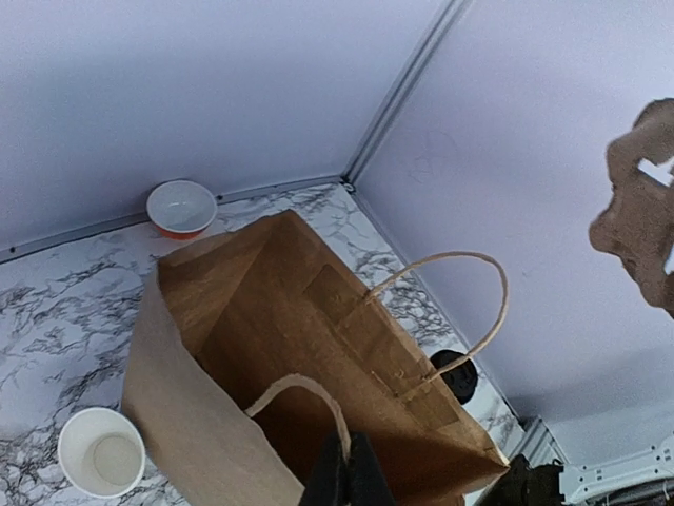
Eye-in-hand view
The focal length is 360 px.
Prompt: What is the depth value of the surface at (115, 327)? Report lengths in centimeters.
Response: 43.1 cm.

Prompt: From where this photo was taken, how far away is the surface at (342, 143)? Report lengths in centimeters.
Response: 77.4 cm.

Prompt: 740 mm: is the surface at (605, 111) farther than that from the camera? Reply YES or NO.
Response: NO.

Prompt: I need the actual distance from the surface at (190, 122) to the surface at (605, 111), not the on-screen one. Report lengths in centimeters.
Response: 66.2 cm.

